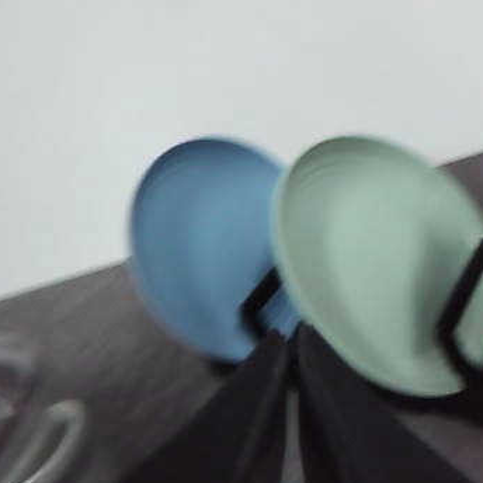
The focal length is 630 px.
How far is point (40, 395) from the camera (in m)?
0.415
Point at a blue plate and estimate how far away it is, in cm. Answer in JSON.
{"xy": [198, 223], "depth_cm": 55.7}
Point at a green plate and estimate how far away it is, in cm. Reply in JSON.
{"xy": [376, 230], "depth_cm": 49.6}
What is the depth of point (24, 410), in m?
0.392
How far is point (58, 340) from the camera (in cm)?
75.2
